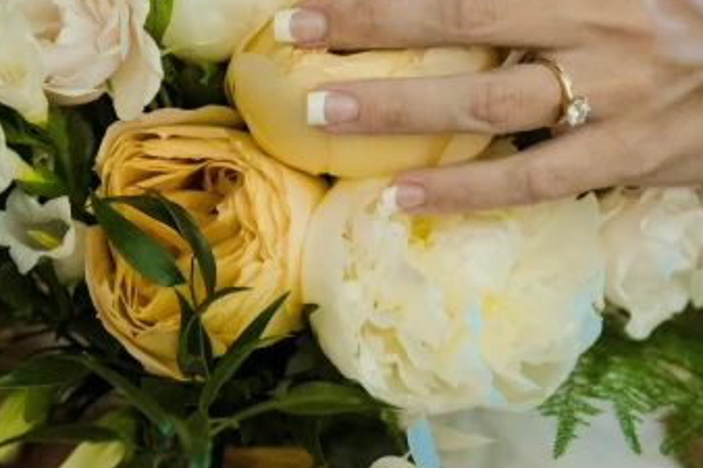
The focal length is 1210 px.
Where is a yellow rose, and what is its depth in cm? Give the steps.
Position in the image: (223, 215)
Endpoints: (177, 377), (219, 109)
Size in the image = √((219 - 177)² + (377 - 109)²) = 271 px
Physical size ≈ 8.7 cm
Depth = focal length × physical size / size in the image = 1210 × 8.7 / 271 = 38.8 cm
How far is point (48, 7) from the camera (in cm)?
38.7
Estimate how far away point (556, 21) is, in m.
0.42
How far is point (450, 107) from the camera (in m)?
0.40
